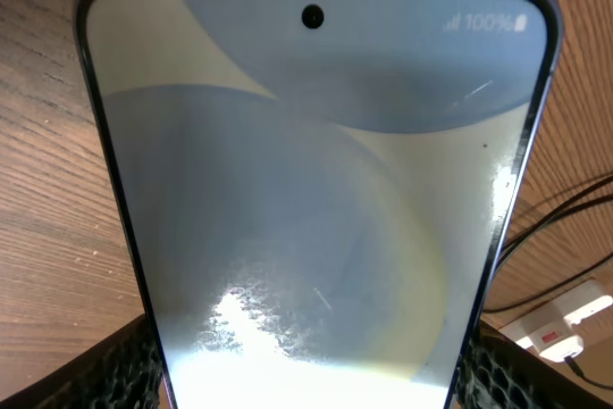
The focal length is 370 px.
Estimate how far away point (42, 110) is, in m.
0.14
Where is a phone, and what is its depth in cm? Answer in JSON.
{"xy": [318, 125], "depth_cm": 6.2}
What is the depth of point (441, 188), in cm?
6.6
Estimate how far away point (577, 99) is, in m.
0.22
